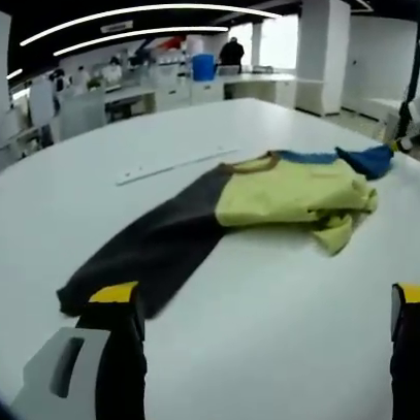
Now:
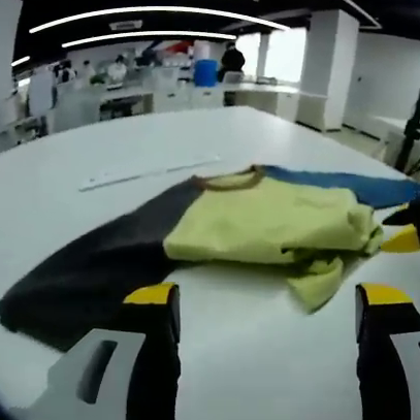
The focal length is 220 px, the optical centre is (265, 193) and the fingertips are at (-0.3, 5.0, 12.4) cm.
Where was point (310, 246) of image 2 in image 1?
[327, 207]
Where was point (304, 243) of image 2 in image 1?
[323, 204]
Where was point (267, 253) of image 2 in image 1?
[297, 214]
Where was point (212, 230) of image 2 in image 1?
[251, 201]
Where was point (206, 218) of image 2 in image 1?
[243, 194]
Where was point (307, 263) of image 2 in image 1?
[325, 220]
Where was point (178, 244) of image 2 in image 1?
[227, 213]
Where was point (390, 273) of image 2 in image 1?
[389, 227]
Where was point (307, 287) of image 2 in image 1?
[328, 237]
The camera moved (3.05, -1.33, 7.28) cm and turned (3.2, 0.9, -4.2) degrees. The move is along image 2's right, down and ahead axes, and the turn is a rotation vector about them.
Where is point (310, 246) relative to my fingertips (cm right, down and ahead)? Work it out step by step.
Same point in image 1: (327, 207)
Lens distortion: too large to triangulate
Depth ≈ 20.5 cm
Right of the camera = (x − centre x) × depth / focal length = (310 − 265) × 20.5 / 220 = 4.2 cm
Down from the camera = (y − centre y) × depth / focal length = (246 − 193) × 20.5 / 220 = 4.9 cm
Offset = (right, down, depth) − fingertips = (4.2, 4.9, 20.5) − (-0.3, 5.0, 12.4) = (4.5, -0.1, 8.1) cm
Would the fingertips close on that exact spot? no
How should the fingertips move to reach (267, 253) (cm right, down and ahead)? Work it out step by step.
Same point in image 1: (297, 214)
Lens distortion: small
Without the rotation = (297, 214) rotated by (-3.2, -0.9, 4.2) degrees = (292, 229)
Shift in x = 292 − 267 = 25 px
Pixels from centre = 292 − 265 = 27 px
Depth = (focal length × move right − pixels from centre × move ahead) / shift = (220 × 3.05 − 27 × 7.28) / 25 = (671 − 196.56) / 25 = 474.44 / 25 = 19.0 cm
Right of the camera = (x − centre x) × depth / focal length = (267 − 265) × 19.0 / 220 = 0.2 cm
Down from the camera = (y − centre y) × depth / focal length = (253 − 193) × 19.0 / 220 = 5.2 cm
Offset = (right, down, depth) − fingertips = (0.2, 5.2, 19.0) − (-0.3, 5.0, 12.4) = (0.5, 0.2, 6.6) cm
Would the fingertips close on that exact spot? no
